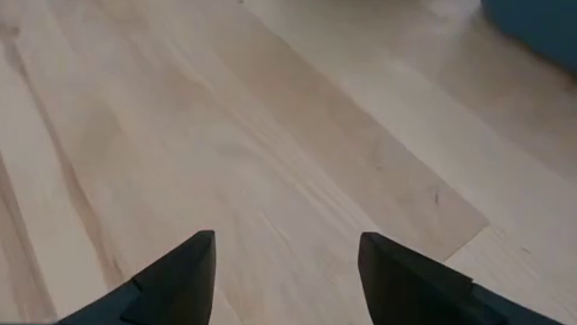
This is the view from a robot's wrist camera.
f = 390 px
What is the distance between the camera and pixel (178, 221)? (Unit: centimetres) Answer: 24.6 centimetres
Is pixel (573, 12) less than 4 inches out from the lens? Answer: no
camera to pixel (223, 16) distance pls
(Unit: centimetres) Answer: 33.7 centimetres
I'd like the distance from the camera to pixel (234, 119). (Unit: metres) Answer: 0.280 metres
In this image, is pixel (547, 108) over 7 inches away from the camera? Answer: yes
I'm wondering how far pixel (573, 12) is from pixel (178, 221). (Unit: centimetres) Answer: 25.1 centimetres
